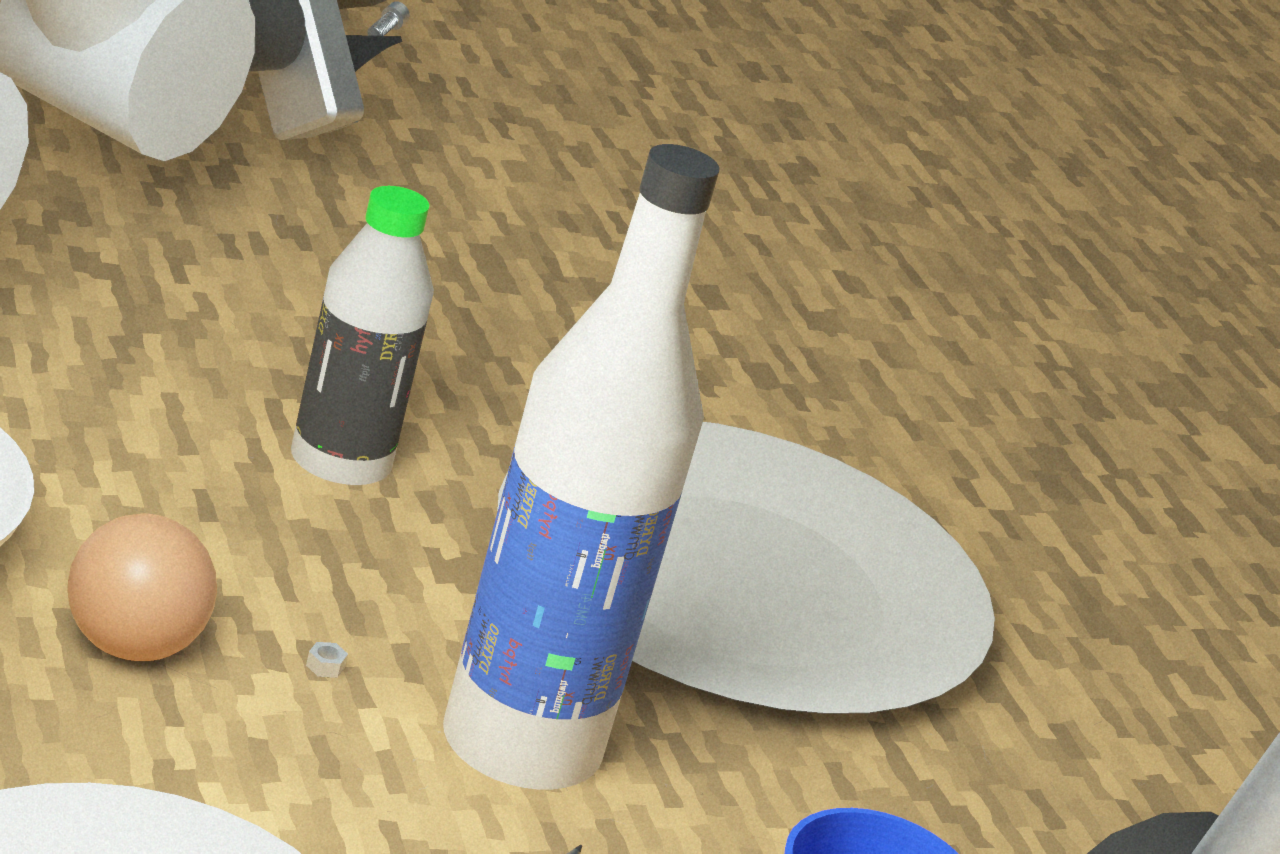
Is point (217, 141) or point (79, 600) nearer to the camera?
point (79, 600)

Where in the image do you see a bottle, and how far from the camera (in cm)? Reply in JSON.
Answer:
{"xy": [367, 345], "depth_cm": 142.3}

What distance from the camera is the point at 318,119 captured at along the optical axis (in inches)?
66.23

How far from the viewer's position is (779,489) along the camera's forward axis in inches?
61.05

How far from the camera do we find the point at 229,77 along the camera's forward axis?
159.3cm

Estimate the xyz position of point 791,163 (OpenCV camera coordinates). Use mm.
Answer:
(105, -183, 1963)

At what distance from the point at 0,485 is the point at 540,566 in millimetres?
285

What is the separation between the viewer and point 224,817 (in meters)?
1.187

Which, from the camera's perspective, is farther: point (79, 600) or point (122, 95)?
point (122, 95)

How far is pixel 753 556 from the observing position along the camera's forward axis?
4.899 feet

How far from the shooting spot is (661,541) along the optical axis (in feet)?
4.059

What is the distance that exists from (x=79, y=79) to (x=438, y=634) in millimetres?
394

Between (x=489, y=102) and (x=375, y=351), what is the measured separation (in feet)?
1.754

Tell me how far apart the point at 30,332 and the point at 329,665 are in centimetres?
31.9

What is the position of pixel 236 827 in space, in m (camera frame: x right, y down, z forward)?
(-0.169, 0.167, 1.184)

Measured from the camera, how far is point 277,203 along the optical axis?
1719 mm

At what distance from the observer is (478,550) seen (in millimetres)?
1441

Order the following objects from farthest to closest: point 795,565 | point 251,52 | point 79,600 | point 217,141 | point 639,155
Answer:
1. point 639,155
2. point 217,141
3. point 251,52
4. point 795,565
5. point 79,600
